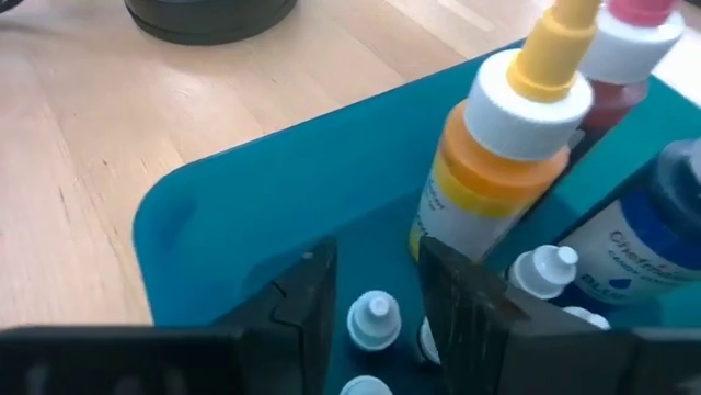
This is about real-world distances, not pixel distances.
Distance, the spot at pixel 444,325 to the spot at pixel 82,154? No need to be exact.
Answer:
0.21 m
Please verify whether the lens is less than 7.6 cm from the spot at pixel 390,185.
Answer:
no
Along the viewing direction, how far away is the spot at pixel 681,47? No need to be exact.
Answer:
0.25 m
